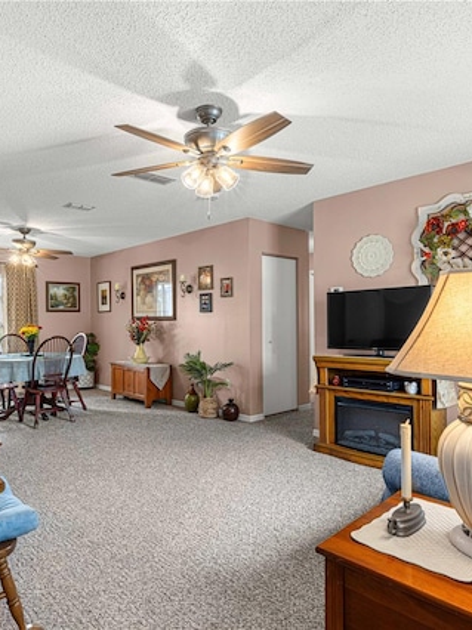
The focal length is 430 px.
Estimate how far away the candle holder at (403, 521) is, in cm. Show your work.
Edge pixels: (387, 520), (426, 520)
Physical size ≈ 10.4 cm
Size in pixels = 426 - 387 = 39 px
Distance from the camera = focal length * physical size / size in pixels = 430 * 10.4 / 39 = 114.7 cm
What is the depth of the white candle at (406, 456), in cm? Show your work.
Edge pixels: (405, 420), (406, 503)
Physical size ≈ 22.9 cm
Size in pixels = sqrt((406 - 405)^2 + (503 - 420)^2) = 83 px
Distance from the camera = focal length * physical size / size in pixels = 430 * 22.9 / 83 = 118.6 cm
